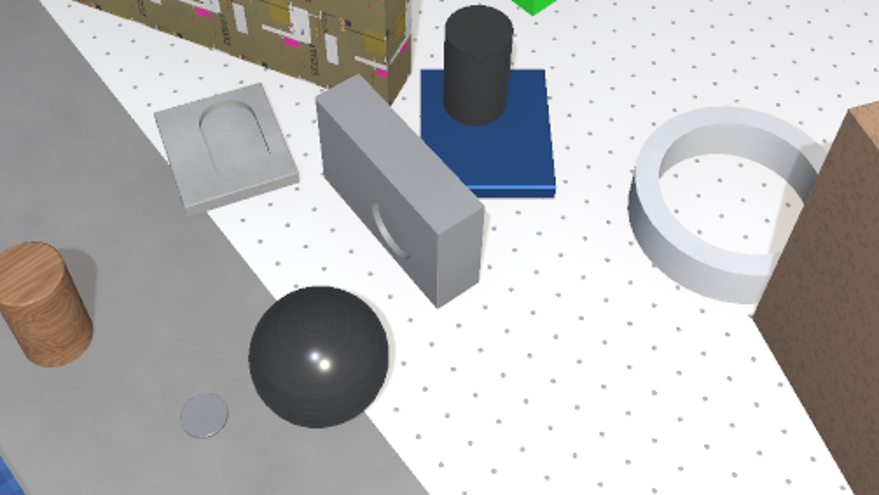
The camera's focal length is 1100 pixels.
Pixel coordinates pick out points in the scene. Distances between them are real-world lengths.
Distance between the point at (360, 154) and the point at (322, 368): 0.10 metres
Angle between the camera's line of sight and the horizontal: 56°
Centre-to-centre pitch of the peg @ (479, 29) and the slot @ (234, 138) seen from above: 0.12 metres
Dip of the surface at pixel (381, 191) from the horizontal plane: 89°
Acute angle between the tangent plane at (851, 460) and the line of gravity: 0°
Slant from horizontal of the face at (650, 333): 0°
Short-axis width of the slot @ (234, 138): 0.03 metres
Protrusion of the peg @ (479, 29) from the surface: 0.05 metres
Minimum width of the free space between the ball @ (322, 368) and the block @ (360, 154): 0.03 metres
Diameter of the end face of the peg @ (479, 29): 0.03 metres
